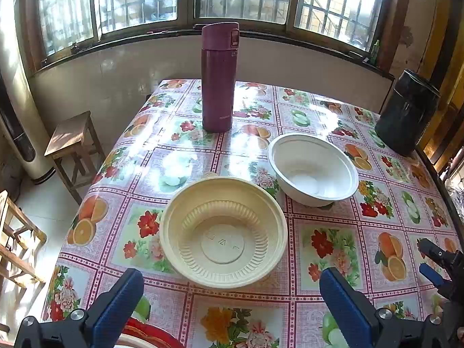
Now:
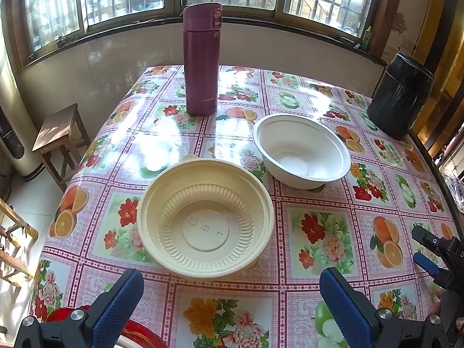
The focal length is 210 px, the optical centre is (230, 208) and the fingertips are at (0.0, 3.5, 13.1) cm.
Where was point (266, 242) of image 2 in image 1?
[279, 256]
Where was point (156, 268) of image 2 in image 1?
[174, 278]
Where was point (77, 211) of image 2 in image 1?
[97, 221]
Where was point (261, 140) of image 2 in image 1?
[275, 159]
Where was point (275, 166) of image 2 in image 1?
[288, 184]
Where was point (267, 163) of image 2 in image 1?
[281, 181]
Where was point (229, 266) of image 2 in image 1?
[245, 278]
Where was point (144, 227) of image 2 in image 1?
[166, 239]
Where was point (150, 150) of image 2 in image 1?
[168, 164]
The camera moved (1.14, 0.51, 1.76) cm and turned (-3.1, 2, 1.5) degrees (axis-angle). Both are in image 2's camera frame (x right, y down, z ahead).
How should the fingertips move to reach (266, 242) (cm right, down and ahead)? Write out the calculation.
Same point in image 1: (279, 256)
Lens distortion: small
Without the rotation = (279, 256) rotated by (3.1, -2, -1.5) degrees = (272, 243)
Shift in x = 272 - 266 = 6 px, too small to triangulate
Estimated depth ≈ 19.9 cm
Right of the camera = (x - centre x) * depth / focal length = (266 - 230) * 19.9 / 210 = 3.4 cm
Down from the camera = (y - centre y) * depth / focal length = (242 - 208) * 19.9 / 210 = 3.2 cm
From the fingertips = (right, down, depth) - fingertips = (3.4, 3.2, 19.9) - (0.0, 3.5, 13.1) = (3.4, -0.3, 6.8) cm
Between the fingers? no
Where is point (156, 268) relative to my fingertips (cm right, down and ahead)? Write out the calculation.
Same point in image 1: (174, 278)
Lens distortion: too large to triangulate
Estimated depth ≈ 22.2 cm
Right of the camera ≈ -8.6 cm
Down from the camera ≈ 6.9 cm
From the fingertips = (right, down, depth) - fingertips = (-8.6, 6.9, 22.2) - (0.0, 3.5, 13.1) = (-8.6, 3.4, 9.1) cm
Between the fingers? no
